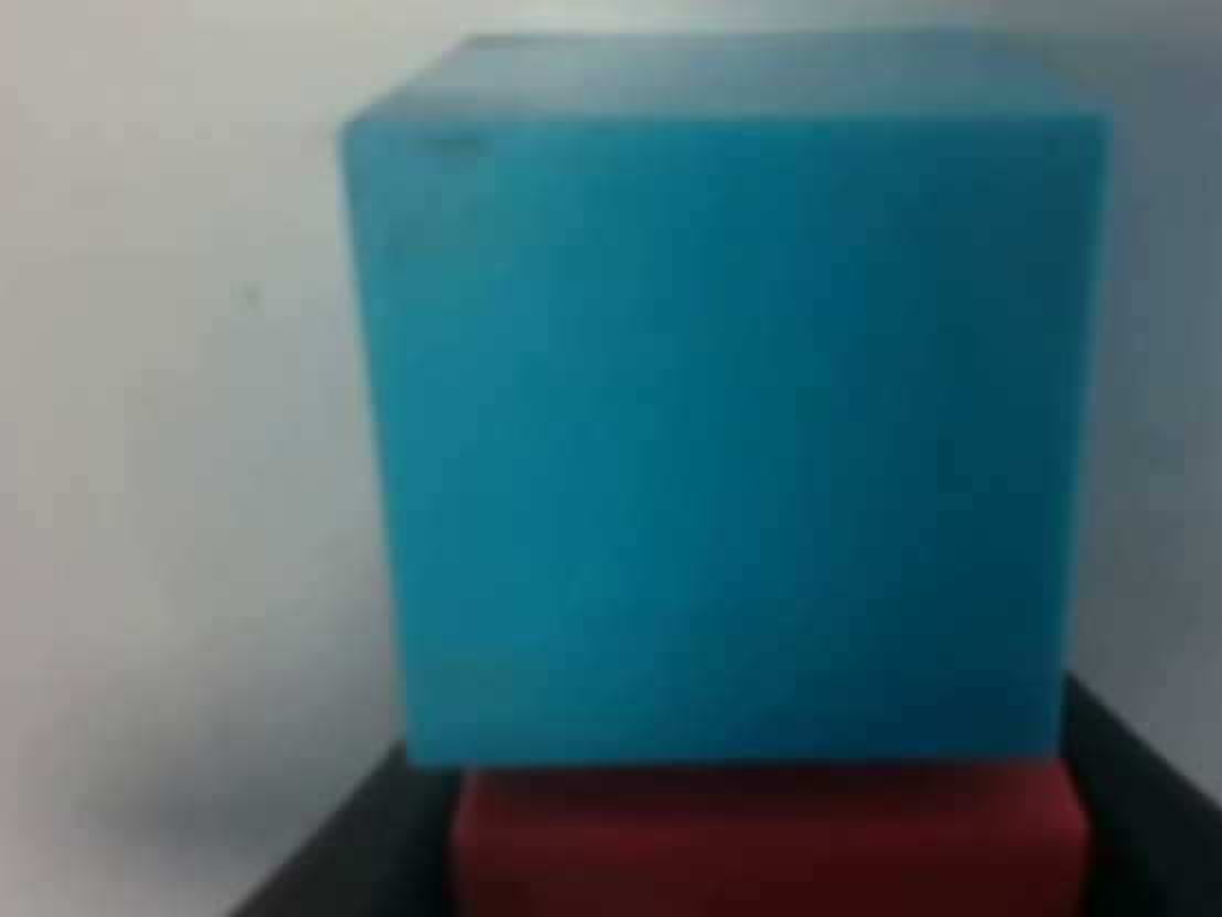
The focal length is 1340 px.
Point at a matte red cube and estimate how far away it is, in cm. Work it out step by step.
Pixel: (767, 840)
Opposite edges: (451, 836), (1088, 836)
Span in pixels = 1088 - 451 = 637 px
Real span ≈ 4.1 cm
Depth = focal length · real span / span in pixels = 1340 · 4.1 / 637 = 8.6 cm
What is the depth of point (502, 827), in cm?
8.8
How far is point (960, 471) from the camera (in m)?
0.078
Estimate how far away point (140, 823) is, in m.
0.134
